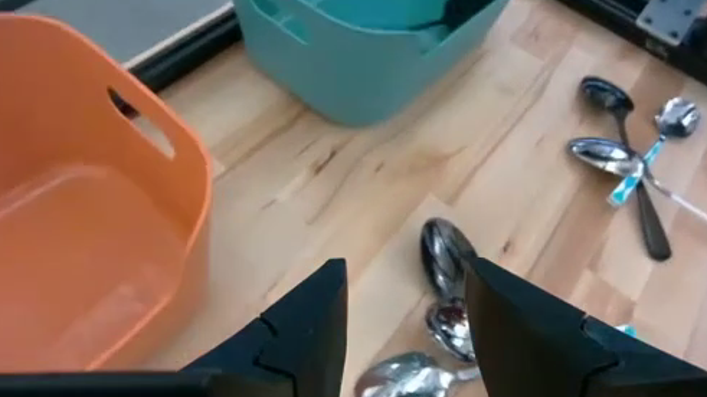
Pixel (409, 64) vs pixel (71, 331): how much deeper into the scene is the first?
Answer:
44 mm
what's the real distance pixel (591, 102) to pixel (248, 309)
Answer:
372 mm
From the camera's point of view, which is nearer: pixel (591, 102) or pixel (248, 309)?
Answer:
pixel (248, 309)
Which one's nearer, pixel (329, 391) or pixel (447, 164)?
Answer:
pixel (329, 391)
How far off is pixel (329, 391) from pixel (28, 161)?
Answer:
322 mm
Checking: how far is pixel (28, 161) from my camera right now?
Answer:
315 mm
